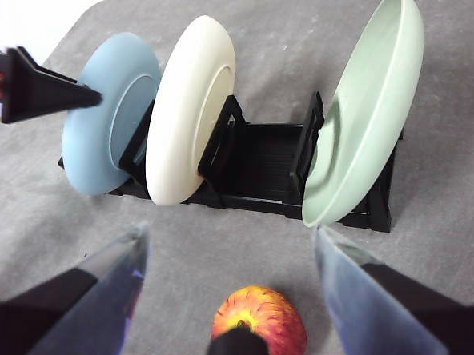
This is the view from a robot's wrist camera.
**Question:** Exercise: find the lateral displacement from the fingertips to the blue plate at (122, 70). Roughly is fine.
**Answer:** 12cm left.

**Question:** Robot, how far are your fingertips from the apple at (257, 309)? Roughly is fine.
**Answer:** Roughly 17cm.

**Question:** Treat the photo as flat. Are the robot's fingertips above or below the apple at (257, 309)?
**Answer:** Above.

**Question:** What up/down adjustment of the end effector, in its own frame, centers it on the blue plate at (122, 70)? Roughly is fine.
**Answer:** 3cm up.

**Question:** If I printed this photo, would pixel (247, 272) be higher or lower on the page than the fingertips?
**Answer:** Lower.

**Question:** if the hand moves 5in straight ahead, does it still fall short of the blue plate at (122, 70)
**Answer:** Yep.

